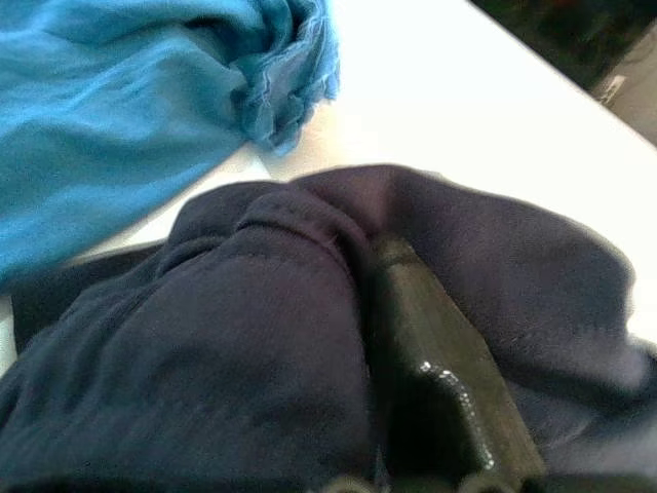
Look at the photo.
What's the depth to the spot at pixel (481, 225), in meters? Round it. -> 0.10 m
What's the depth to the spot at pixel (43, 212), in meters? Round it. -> 0.15 m
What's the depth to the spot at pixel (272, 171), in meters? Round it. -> 0.21 m
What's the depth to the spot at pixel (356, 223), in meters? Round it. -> 0.09 m
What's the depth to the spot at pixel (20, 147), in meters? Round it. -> 0.15 m
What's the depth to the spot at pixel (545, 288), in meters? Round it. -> 0.09 m
